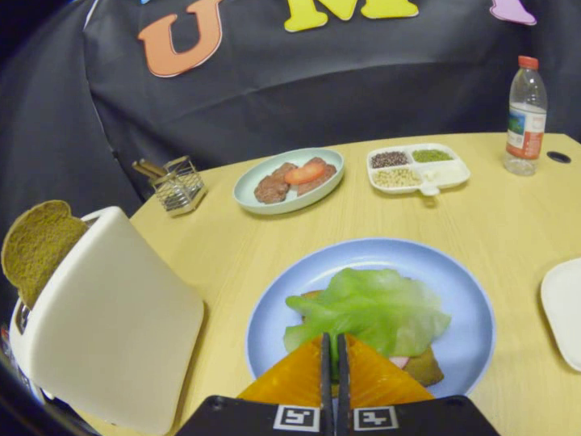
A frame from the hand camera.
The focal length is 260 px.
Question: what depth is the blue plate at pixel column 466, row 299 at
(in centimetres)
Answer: 17.0 centimetres

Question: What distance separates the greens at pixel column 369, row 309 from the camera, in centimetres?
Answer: 16.0 centimetres

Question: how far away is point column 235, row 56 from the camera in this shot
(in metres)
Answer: 0.591 metres

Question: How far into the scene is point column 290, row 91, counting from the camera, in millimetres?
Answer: 634 millimetres

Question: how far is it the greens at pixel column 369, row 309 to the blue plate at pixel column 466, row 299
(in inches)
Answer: 3.7 inches

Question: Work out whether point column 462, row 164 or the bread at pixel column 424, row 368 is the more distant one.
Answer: point column 462, row 164

